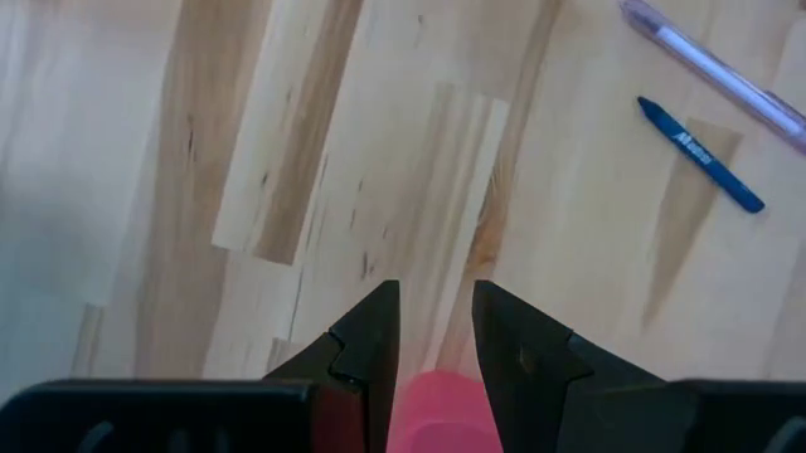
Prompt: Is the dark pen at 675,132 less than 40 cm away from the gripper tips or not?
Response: yes

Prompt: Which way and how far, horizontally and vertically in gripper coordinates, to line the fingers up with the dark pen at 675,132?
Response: right 13.1 cm and up 3.1 cm

